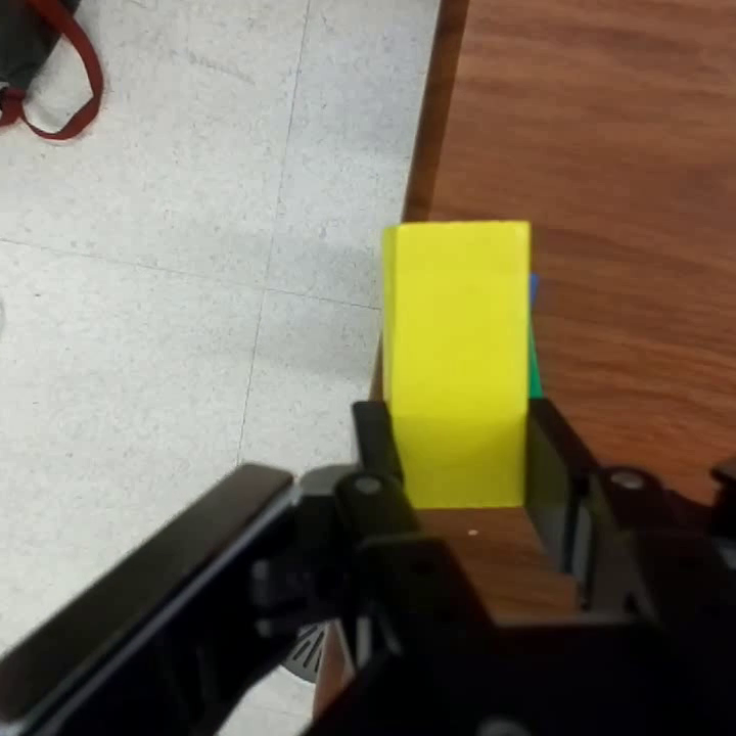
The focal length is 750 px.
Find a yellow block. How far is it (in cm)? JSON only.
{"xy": [455, 264], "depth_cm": 15.4}
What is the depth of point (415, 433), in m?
0.160
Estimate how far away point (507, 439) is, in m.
0.159
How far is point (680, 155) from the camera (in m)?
0.211
